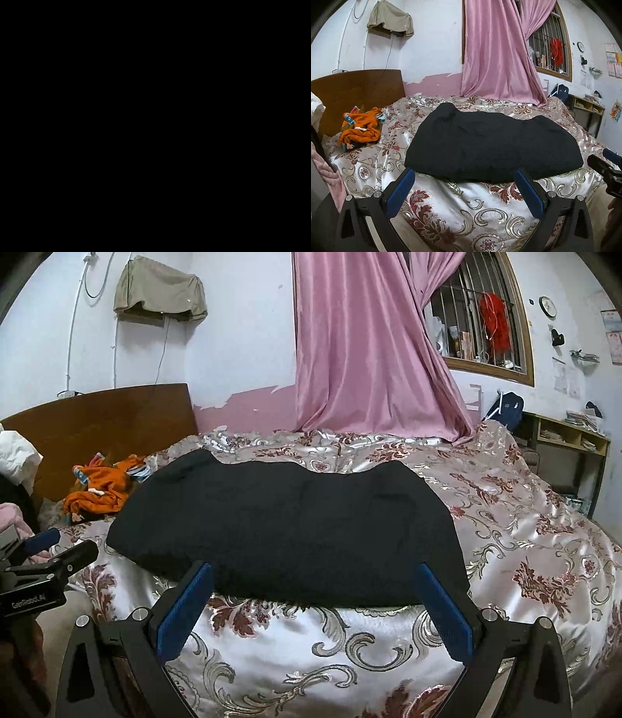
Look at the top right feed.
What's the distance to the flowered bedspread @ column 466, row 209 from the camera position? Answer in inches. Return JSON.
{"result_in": 9.1}

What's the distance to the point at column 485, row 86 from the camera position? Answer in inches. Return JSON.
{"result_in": 53.6}

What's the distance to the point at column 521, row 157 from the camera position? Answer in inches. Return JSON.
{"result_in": 9.9}

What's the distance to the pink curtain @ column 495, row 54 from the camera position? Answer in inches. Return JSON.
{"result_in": 46.0}

